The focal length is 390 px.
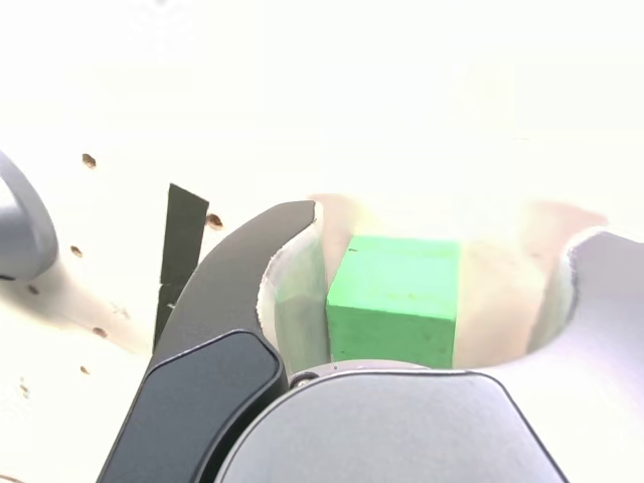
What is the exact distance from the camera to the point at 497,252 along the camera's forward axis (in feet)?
0.463

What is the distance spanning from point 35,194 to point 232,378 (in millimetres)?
193

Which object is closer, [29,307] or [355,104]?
[355,104]

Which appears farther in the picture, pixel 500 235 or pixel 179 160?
pixel 179 160

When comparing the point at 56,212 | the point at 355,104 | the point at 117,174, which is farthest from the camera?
the point at 56,212

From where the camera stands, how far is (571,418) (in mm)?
52

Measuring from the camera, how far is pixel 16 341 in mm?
310

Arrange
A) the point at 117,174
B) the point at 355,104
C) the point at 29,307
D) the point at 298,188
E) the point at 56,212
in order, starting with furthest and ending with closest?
the point at 29,307, the point at 56,212, the point at 117,174, the point at 298,188, the point at 355,104

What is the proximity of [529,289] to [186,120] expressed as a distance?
145 mm

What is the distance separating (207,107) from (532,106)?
0.108 metres

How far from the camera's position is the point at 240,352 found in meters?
0.069

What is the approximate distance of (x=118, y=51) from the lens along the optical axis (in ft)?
0.469

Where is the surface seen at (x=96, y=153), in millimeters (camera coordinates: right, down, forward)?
(-99, -39, 173)

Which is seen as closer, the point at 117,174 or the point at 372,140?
the point at 372,140

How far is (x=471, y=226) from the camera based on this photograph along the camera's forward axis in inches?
5.47

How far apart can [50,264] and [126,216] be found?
78 millimetres

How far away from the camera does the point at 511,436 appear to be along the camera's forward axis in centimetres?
5.0

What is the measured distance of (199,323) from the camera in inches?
3.00

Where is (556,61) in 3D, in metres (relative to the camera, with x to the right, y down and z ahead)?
(0.064, -0.049, 0.105)

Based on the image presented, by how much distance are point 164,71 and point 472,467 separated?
0.150 metres

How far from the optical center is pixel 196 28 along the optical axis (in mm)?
130

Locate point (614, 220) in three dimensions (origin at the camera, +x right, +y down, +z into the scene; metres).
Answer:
(0.093, -0.007, 0.123)

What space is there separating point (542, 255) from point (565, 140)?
0.136 ft
